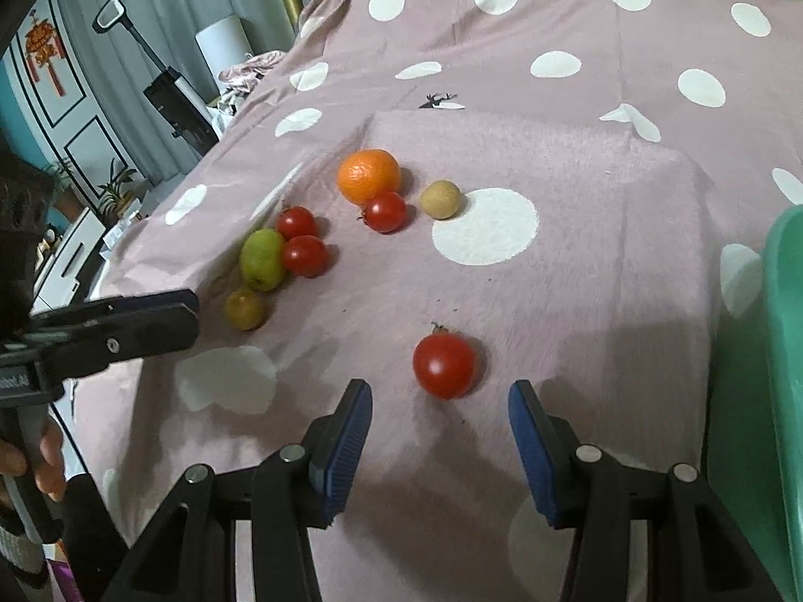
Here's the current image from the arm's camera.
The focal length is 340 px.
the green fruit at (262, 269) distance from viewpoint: 19.7 cm.
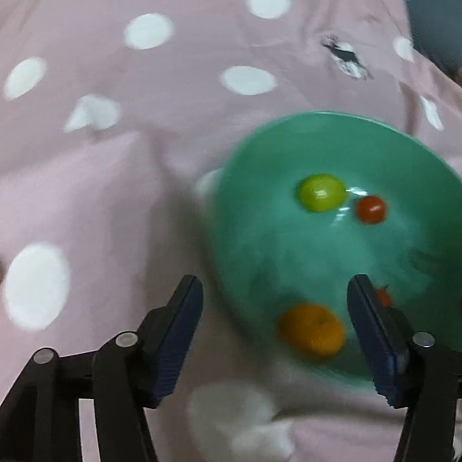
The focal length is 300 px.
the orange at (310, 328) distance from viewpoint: 17.0 cm.
